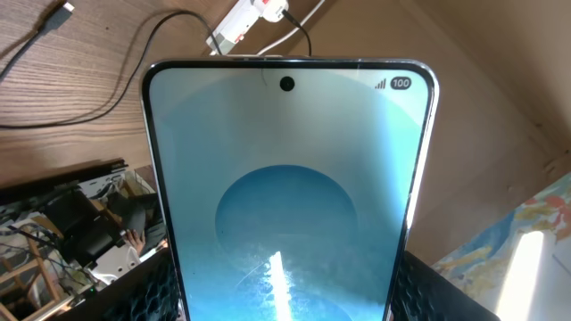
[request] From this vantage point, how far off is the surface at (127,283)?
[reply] 6.9 cm
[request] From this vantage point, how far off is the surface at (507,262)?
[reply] 219.2 cm
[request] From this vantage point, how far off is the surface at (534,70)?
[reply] 60.3 cm
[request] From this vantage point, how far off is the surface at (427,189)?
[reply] 84.5 cm
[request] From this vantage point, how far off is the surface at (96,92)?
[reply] 39.7 cm
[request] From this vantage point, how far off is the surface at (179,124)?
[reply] 7.5 cm
